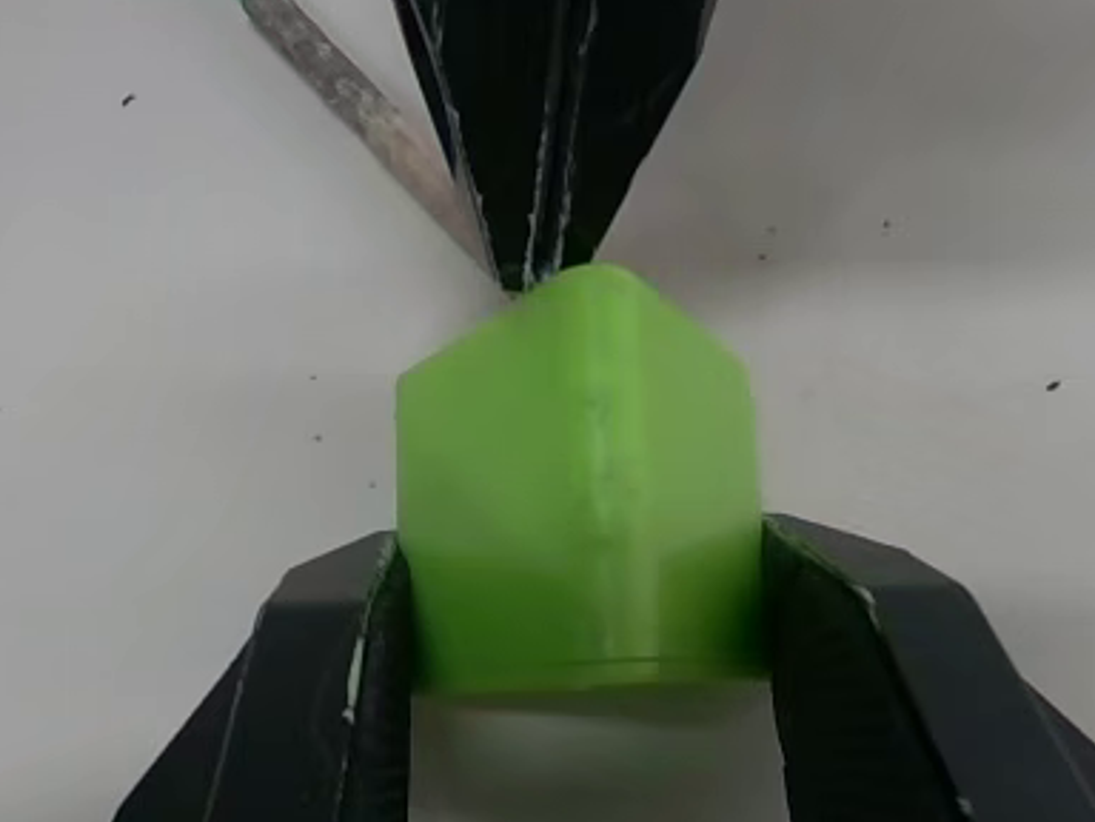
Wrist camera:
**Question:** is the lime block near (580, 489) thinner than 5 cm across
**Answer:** Yes

